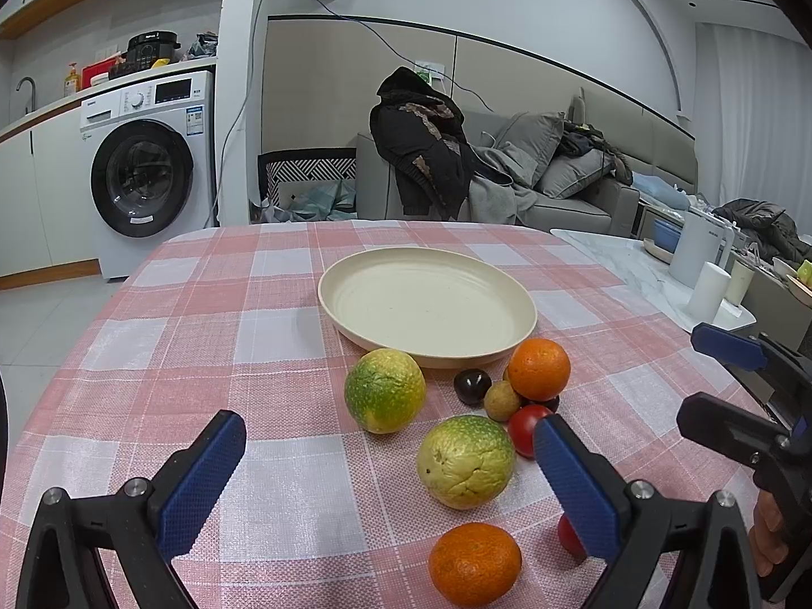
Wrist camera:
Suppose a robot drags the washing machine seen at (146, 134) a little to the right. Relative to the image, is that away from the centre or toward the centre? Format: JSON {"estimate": "toward the centre"}
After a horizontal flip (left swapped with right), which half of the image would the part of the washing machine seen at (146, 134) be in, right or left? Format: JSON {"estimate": "right"}
